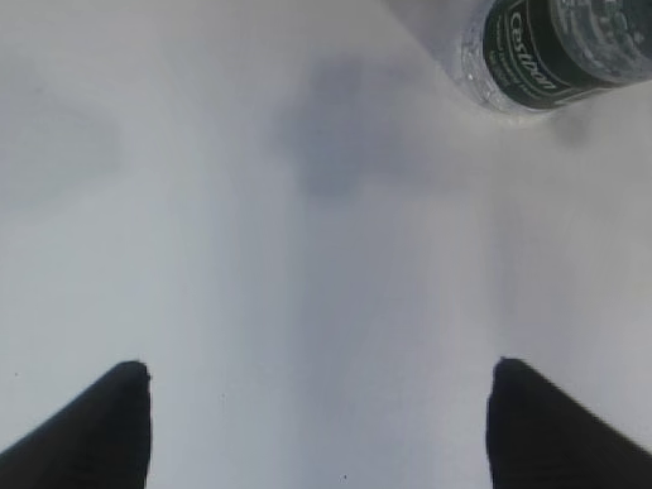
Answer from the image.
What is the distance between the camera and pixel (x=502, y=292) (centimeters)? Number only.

31.6

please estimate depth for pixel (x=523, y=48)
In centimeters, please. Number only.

25.2

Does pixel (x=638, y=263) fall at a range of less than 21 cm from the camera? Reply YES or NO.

NO.

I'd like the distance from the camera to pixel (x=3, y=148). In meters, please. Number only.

0.264

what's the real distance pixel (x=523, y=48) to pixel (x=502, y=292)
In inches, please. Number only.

4.8

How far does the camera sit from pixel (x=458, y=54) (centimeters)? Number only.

30.8

